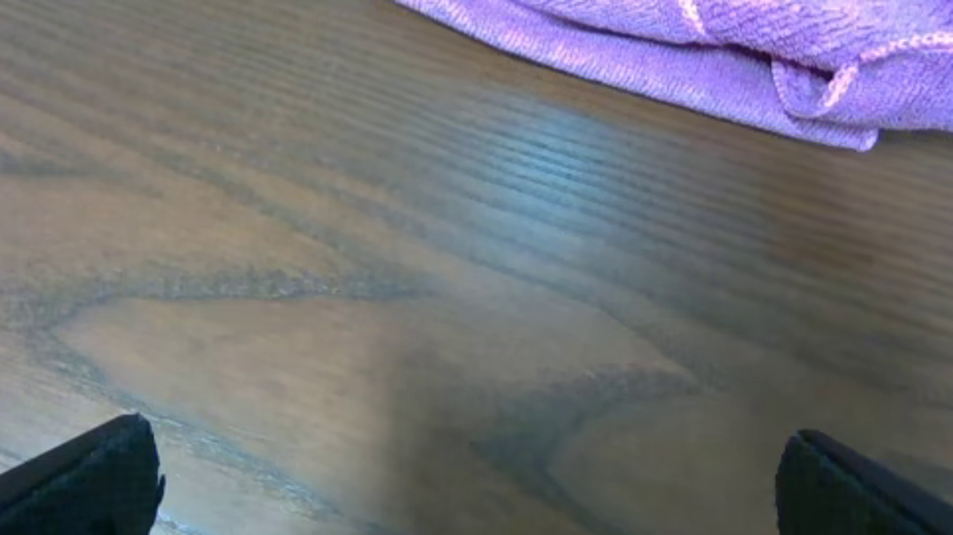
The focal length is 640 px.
How far am I from the purple microfibre cloth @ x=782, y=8, measured at the fingertips?
Answer: 17.0 cm
